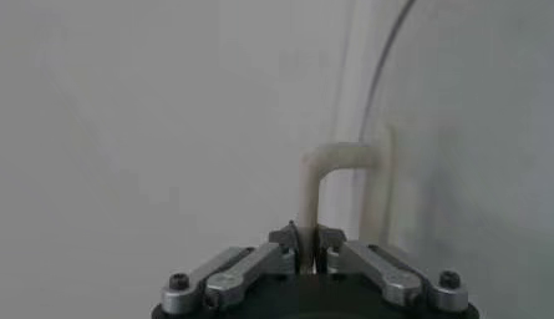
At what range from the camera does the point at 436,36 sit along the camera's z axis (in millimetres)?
298

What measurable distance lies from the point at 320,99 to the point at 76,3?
12.65 inches

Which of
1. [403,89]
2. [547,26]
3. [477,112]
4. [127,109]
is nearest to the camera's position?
[547,26]

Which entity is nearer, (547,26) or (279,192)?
(547,26)

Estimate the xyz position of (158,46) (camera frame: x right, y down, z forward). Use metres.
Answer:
(-0.146, -0.139, 0.500)

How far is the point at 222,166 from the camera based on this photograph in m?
0.525

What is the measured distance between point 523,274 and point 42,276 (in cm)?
52.0

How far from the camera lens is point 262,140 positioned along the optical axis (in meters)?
0.527

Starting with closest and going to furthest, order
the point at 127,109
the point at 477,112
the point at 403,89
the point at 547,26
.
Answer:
1. the point at 547,26
2. the point at 477,112
3. the point at 403,89
4. the point at 127,109

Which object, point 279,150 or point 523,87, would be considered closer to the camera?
point 523,87

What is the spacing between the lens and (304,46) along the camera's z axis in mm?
520

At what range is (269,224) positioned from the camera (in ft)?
1.747

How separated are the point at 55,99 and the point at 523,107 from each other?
0.489 m

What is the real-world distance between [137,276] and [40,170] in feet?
0.573

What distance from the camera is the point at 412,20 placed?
1.139 ft

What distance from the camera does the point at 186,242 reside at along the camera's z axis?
20.65 inches

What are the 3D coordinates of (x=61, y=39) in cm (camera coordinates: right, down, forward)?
(-25.9, -14.4, 48.5)

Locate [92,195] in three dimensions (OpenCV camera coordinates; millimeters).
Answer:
(-226, 43, 505)

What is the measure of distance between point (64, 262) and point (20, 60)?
24.9 centimetres

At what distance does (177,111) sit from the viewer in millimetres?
509

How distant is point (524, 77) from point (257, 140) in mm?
361

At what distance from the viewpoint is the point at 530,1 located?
196mm

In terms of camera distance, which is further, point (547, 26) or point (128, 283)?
point (128, 283)
